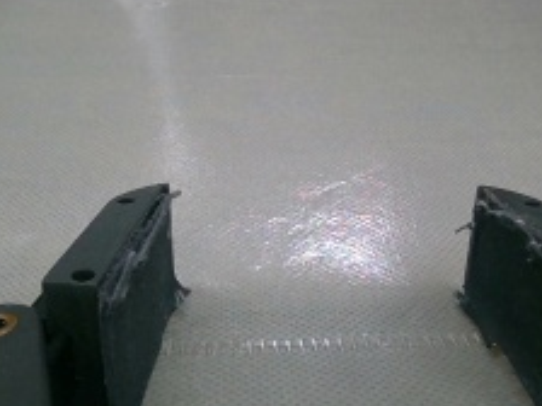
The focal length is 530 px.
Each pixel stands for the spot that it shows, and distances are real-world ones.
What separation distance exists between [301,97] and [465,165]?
0.256 feet

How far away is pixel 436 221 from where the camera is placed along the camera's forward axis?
0.171 meters

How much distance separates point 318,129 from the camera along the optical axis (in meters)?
0.213

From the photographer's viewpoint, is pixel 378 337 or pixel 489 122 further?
pixel 489 122

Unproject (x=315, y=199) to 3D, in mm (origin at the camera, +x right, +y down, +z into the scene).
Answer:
(15, -1, 178)

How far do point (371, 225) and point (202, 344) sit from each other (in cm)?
7.7

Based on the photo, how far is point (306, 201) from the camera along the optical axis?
0.580 feet

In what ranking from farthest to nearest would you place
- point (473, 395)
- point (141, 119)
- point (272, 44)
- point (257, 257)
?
point (272, 44) → point (141, 119) → point (257, 257) → point (473, 395)

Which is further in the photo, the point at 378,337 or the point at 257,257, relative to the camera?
the point at 257,257

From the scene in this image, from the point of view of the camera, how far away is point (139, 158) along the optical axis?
0.641ft

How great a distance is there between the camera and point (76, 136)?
207 millimetres

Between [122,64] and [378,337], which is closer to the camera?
[378,337]

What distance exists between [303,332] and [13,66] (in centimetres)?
21.2

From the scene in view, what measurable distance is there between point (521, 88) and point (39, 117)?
0.216 meters

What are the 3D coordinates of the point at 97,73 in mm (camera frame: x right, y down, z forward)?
(-82, -61, 249)

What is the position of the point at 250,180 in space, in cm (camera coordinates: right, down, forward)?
(-0.7, -0.8, 18.6)

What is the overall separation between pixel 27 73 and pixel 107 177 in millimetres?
99

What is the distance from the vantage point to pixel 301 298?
132 mm

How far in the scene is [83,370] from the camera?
73 mm

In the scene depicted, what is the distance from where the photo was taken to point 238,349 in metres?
0.110

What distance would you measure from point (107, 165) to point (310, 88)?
100 mm

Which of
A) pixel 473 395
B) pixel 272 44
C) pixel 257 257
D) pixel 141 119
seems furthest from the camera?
pixel 272 44

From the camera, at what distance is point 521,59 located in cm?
27.1
